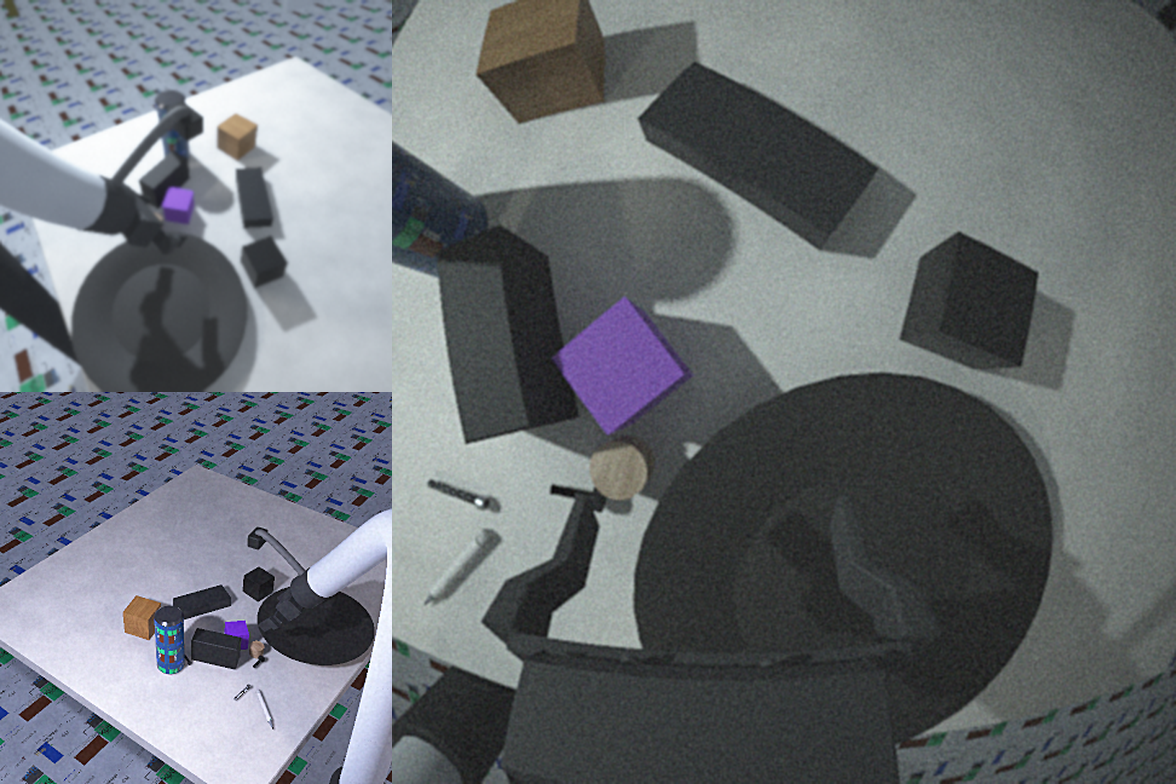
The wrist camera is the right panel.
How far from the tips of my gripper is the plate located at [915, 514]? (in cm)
Roughly 12.4cm.
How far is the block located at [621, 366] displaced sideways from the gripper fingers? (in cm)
Left by 3.9cm.
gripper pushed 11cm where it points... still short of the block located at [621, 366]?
No.
